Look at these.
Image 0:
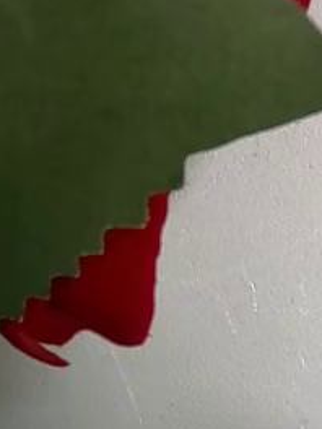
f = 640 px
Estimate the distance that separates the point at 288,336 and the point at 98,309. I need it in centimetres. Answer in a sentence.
From the point at 288,336 to the point at 98,309 it is 2.9 centimetres.
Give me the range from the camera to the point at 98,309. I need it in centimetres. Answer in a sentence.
The camera is separated from the point at 98,309 by 9.2 centimetres.
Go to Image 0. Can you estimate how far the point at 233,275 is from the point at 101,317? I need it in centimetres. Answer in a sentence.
The estimated distance from the point at 233,275 to the point at 101,317 is 2.0 centimetres.
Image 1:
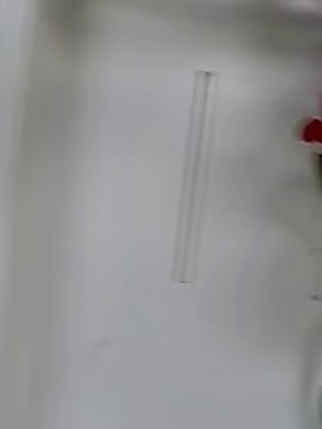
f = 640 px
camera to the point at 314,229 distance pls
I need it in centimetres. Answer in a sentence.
Relative to the camera, the point at 314,229 sits at a depth of 22.8 centimetres.
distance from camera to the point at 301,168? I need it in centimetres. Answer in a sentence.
Relative to the camera, the point at 301,168 sits at a depth of 22.8 centimetres.
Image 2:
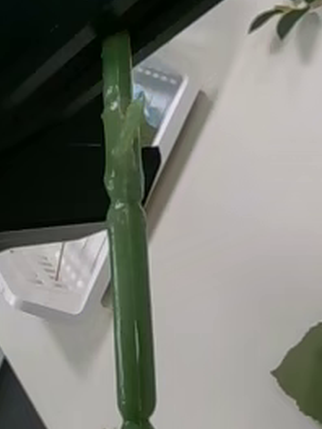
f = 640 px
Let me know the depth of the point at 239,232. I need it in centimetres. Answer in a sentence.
The camera sees the point at 239,232 at a depth of 66.2 centimetres.
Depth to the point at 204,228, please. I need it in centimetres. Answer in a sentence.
Measured from the camera, the point at 204,228 is 71.3 centimetres away.
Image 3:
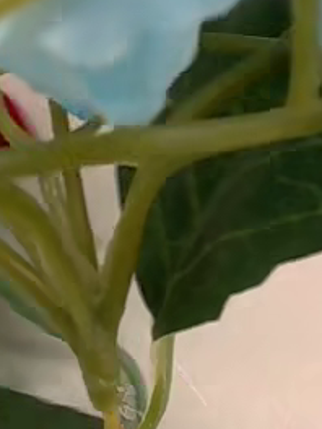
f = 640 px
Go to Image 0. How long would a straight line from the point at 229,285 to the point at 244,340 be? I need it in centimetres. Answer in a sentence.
The point at 229,285 and the point at 244,340 sit about 0.9 centimetres from each other.
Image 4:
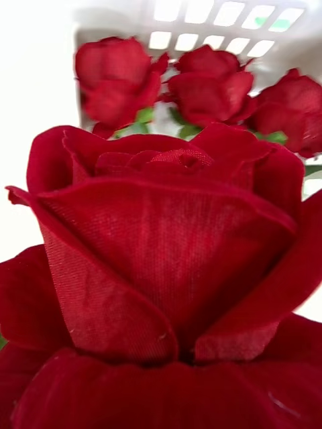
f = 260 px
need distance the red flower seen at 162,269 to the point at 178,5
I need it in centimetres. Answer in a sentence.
The straight-line distance between the red flower seen at 162,269 and the point at 178,5 is 21.0 centimetres.
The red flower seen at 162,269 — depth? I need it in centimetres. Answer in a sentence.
The estimated depth of the red flower seen at 162,269 from the camera is 7.4 centimetres.
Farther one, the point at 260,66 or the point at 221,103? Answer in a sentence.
Between the point at 260,66 and the point at 221,103, the greater distance from the camera belongs to the point at 260,66.
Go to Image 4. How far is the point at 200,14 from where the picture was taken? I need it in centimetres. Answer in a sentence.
The estimated depth of the point at 200,14 from the camera is 20.2 centimetres.
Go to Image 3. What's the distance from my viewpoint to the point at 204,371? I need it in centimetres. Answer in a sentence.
From the lens, the point at 204,371 is about 19.3 centimetres away.
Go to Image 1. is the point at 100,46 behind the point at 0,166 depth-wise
yes
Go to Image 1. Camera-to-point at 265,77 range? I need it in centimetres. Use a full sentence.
The distance from the camera to the point at 265,77 comes out to 22.7 centimetres.
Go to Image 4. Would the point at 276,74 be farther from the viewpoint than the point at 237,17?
yes
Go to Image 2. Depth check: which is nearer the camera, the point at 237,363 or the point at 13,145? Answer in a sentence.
Between the point at 237,363 and the point at 13,145, the lens is nearest to the point at 13,145.
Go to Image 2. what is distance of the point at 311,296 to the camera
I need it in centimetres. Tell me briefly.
The point at 311,296 sits 56.0 centimetres from the camera.
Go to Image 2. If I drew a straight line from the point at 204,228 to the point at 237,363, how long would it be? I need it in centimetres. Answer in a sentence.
The distance of the point at 204,228 from the point at 237,363 is about 16.6 centimetres.
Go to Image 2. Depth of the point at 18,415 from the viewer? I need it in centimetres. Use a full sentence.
The distance from the camera to the point at 18,415 comes out to 255.6 centimetres.
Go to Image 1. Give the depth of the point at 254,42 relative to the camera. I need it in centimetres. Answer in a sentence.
From the look of it, the point at 254,42 is 22.7 centimetres from the camera.
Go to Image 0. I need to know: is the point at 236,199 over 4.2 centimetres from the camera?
yes
